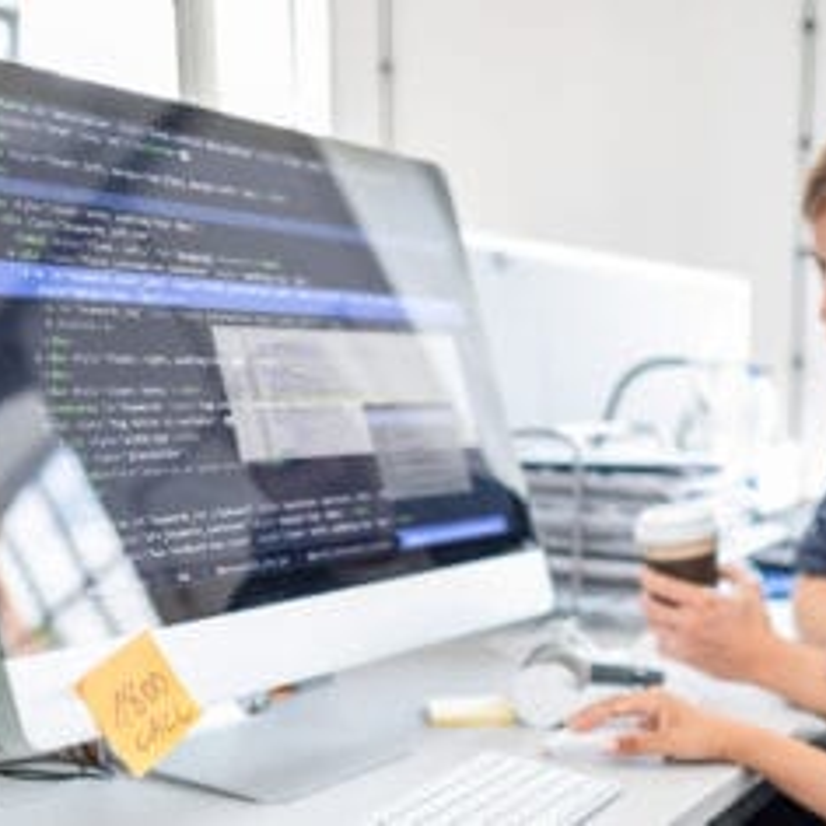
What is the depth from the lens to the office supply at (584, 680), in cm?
99.1
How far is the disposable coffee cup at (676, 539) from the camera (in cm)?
107.1
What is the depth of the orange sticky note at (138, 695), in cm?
68.6
